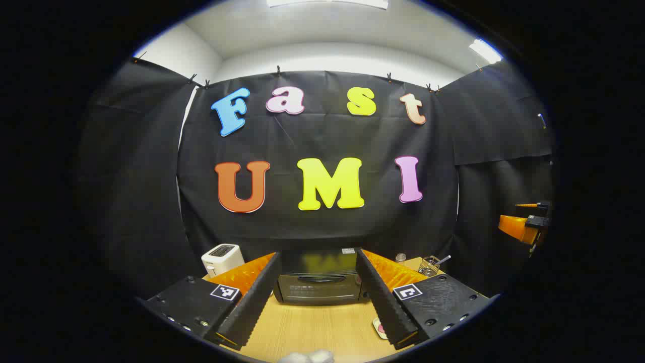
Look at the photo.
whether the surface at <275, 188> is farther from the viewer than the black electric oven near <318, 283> yes
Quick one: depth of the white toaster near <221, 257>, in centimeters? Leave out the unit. 45.5
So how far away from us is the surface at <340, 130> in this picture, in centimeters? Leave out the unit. 78.0
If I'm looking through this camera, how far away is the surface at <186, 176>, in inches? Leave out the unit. 25.0
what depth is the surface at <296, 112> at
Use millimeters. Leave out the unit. 769
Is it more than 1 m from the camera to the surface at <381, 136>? no
